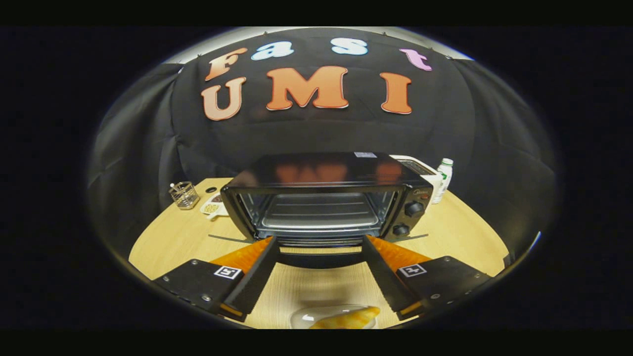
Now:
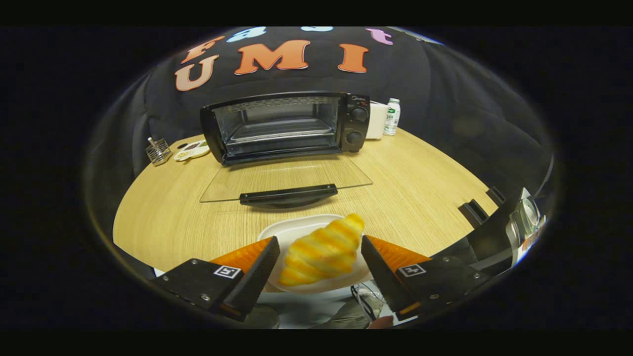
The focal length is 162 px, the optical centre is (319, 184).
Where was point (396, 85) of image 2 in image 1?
[442, 129]
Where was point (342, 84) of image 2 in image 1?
[386, 130]
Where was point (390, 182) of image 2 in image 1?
hidden
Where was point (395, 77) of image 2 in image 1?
[440, 119]
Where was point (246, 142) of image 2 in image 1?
[279, 230]
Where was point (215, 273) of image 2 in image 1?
on the gripper
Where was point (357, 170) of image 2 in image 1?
hidden
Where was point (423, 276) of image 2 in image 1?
on the gripper
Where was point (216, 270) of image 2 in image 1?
on the gripper
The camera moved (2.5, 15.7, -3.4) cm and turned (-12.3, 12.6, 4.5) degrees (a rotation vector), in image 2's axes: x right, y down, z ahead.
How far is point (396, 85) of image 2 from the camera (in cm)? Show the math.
In image 1: (442, 129)
Lens distortion: too large to triangulate
Depth by eye ~ 75.0 cm
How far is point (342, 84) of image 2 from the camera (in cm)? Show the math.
In image 1: (386, 130)
Lens distortion: too large to triangulate
Depth by eye ~ 75.5 cm
